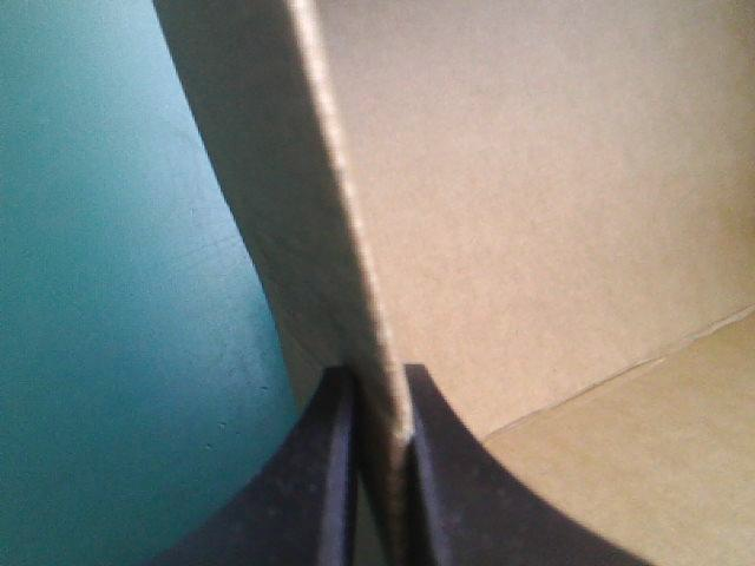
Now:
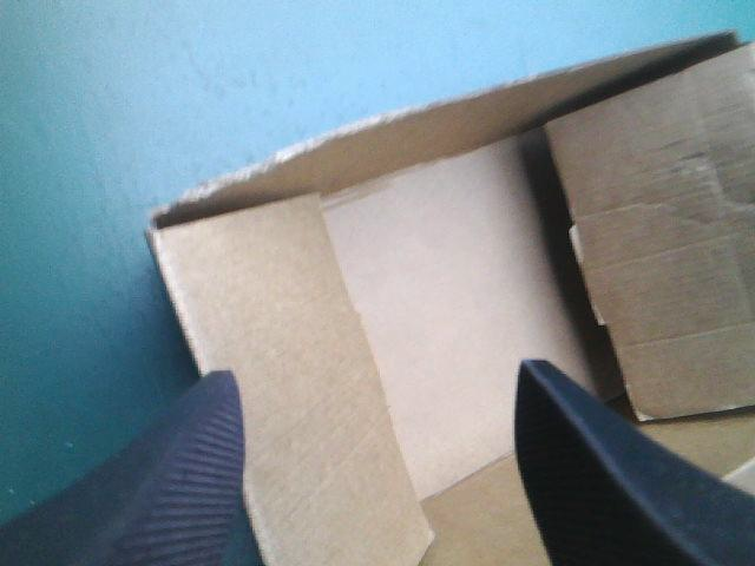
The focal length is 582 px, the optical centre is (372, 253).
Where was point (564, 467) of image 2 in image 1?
on the gripper
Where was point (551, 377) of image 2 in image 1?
on the gripper
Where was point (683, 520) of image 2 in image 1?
on the gripper
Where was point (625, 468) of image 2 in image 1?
on the gripper
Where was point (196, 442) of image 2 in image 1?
on the gripper
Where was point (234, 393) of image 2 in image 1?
on the gripper
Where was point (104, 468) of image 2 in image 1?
on the gripper
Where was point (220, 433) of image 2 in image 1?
on the gripper
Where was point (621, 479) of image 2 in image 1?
on the gripper
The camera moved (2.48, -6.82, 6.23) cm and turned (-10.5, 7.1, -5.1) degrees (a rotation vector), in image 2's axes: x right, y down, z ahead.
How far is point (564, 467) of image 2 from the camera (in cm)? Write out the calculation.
In image 1: it moves with the camera, so can't triangulate
Depth: about 9.4 cm
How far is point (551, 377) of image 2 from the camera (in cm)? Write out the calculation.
In image 1: it moves with the camera, so can't triangulate
Depth: about 10.7 cm
